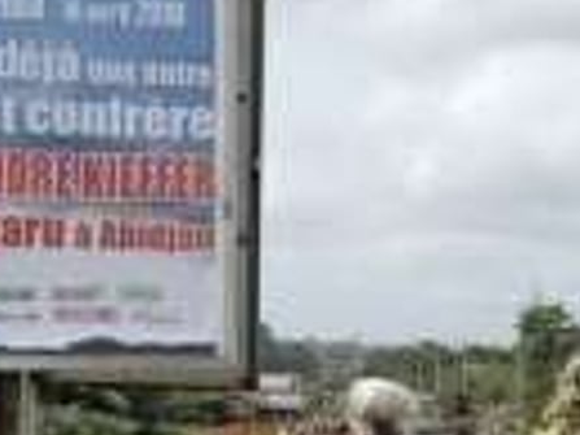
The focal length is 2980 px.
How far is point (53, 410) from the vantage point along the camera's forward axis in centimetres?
3546

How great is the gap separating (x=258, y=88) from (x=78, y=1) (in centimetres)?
146

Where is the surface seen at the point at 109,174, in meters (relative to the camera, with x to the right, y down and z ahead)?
(-0.92, -0.22, 15.27)

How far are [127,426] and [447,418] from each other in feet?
44.4

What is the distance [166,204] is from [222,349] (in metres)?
0.80

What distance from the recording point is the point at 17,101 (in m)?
15.2

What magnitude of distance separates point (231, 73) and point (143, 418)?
28454mm

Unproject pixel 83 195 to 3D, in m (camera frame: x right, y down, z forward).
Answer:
(-1.05, -0.11, 15.22)

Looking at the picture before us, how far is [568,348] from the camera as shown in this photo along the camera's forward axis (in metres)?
7.21

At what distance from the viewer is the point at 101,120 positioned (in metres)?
15.2

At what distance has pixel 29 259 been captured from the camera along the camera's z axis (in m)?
15.2

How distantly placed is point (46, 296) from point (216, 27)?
1.64 meters

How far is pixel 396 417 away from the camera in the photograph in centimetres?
2477

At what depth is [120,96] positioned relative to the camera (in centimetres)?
1527

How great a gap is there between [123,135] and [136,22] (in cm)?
59

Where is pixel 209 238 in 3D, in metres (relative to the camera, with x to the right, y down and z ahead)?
(-0.41, 0.11, 15.34)

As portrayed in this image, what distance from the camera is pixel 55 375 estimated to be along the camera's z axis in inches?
635

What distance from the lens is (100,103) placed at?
50.0ft
